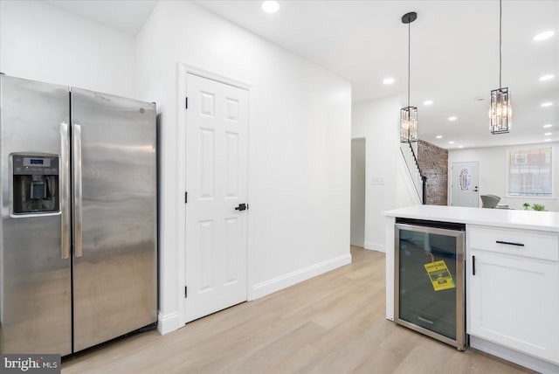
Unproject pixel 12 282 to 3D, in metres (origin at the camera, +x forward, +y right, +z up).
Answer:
(1.55, -1.61, -0.58)

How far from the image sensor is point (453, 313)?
1.91 m

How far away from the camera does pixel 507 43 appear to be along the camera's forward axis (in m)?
2.97

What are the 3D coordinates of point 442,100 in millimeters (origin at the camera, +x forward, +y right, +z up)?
(5164, 3278, 1731)

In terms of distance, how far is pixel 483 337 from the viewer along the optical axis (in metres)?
1.79

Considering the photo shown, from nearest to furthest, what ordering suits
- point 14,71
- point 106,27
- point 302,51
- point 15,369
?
point 15,369 → point 14,71 → point 106,27 → point 302,51

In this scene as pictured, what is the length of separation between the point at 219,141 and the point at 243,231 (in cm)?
92

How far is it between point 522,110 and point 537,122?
1.69 meters

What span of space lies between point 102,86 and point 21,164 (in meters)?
1.28

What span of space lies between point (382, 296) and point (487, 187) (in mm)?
10806

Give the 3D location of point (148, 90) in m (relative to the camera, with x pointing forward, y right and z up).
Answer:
(2.41, -1.23, 0.91)

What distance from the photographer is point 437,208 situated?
8.13 ft

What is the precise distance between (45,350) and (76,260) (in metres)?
0.57

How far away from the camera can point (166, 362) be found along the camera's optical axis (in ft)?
5.72

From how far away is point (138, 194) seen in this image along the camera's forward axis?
2.01m

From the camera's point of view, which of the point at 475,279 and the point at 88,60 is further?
the point at 88,60

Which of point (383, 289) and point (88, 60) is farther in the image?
point (383, 289)

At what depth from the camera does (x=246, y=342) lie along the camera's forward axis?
1.97 m

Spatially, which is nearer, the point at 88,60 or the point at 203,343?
the point at 203,343

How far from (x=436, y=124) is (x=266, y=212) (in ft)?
21.8

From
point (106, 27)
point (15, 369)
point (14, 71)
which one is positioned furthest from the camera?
point (106, 27)

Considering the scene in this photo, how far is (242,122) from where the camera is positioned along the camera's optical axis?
259 centimetres

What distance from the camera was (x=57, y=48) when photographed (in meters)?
2.29
